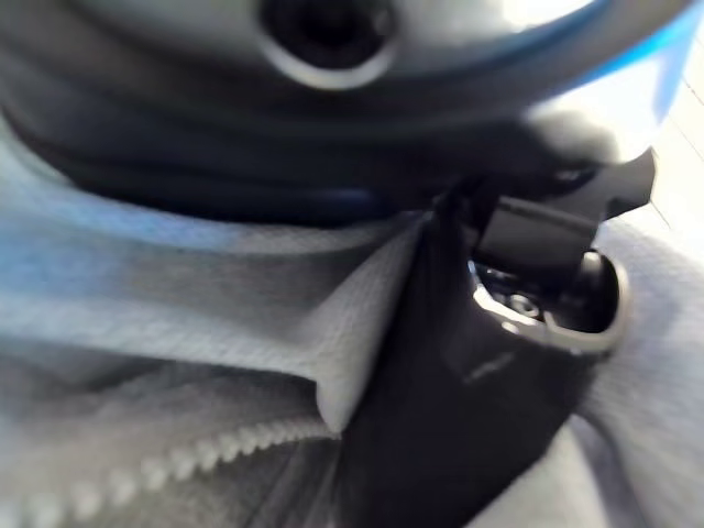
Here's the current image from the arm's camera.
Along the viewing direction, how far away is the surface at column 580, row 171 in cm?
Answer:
6.1cm.
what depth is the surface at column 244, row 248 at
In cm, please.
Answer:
Roughly 6.6cm.
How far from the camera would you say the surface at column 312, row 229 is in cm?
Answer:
Depth: 6.9cm.
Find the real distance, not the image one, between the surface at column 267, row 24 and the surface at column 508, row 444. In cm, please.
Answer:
Straight line: 7.3cm.
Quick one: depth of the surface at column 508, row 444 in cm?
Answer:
Maybe 5.8cm.
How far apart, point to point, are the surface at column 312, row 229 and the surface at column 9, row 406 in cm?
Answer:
~5.9cm
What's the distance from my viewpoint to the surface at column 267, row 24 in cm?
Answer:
It's 4.2cm away.
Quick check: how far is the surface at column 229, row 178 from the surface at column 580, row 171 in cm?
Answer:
Around 6.4cm, point to point.
